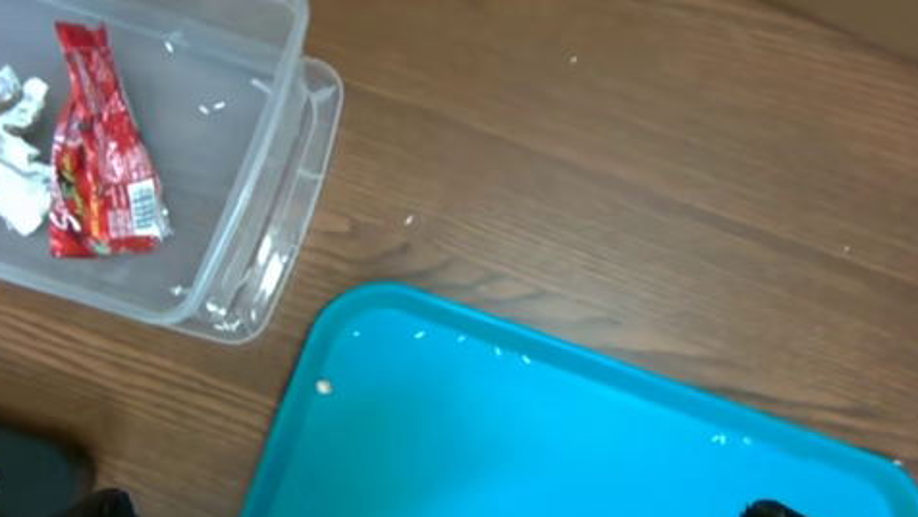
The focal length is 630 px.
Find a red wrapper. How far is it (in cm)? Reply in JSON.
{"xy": [105, 217], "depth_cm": 37.2}
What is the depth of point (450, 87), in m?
0.424
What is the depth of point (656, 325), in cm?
41.5
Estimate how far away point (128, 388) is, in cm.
38.1
